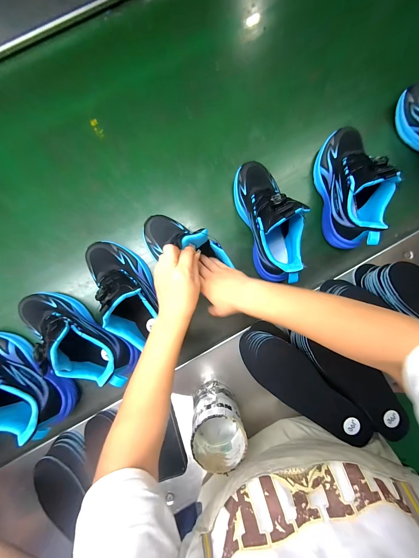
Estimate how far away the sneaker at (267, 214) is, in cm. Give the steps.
Edges: (255, 161), (294, 283)
True size across the view ≈ 24.3 cm
Apparent size = sqrt((294 - 255)^2 + (283 - 161)^2) = 128 px
Focal length ≈ 220 px
Distance = focal length * true size / apparent size = 220 * 24.3 / 128 = 41.8 cm
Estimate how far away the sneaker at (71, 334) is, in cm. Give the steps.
Edges: (21, 299), (123, 385)
True size across the view ≈ 23.4 cm
Apparent size = sqrt((123 - 21)^2 + (385 - 299)^2) = 133 px
Distance = focal length * true size / apparent size = 220 * 23.4 / 133 = 38.7 cm
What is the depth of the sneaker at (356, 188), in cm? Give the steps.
Edges: (351, 127), (351, 249)
True size across the view ≈ 23.6 cm
Apparent size = 249 - 127 = 122 px
Distance = focal length * true size / apparent size = 220 * 23.6 / 122 = 42.6 cm
